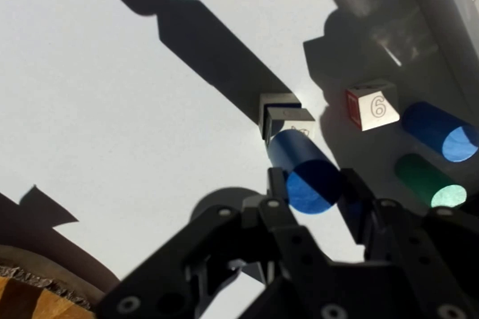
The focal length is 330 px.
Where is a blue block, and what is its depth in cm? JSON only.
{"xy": [446, 134], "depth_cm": 23.5}
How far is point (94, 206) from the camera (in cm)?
30.4
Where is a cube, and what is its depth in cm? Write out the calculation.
Pixel: (372, 96)
Opposite edges: (367, 82), (379, 126)
Apparent span = sqrt((379 - 367)^2 + (126 - 82)^2) = 46 px
Real span ≈ 3.7 cm
Distance from the camera = focal length * real span / apparent span = 330 * 3.7 / 46 = 26.5 cm
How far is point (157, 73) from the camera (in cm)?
25.6
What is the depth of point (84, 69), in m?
0.251
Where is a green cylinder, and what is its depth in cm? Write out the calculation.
Pixel: (434, 187)
Opposite edges: (397, 161), (457, 205)
Apparent span = sqrt((457 - 397)^2 + (205 - 161)^2) = 74 px
Real span ≈ 6.3 cm
Distance from the camera = focal length * real span / apparent span = 330 * 6.3 / 74 = 28.1 cm
